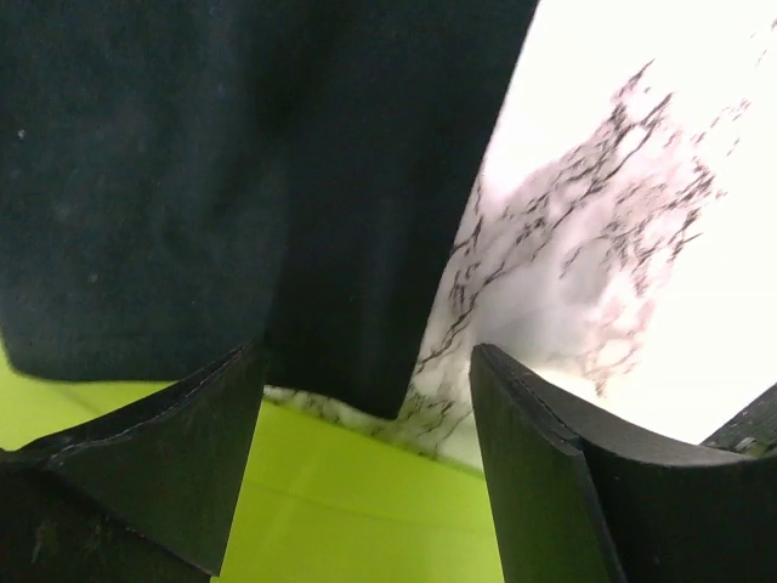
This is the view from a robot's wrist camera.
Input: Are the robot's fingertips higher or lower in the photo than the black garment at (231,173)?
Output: lower
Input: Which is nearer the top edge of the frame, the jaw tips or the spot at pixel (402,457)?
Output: the jaw tips
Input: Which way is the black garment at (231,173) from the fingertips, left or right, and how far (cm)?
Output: left: 3.7 centimeters
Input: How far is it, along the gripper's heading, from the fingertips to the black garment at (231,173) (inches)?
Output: roughly 1.0 inches
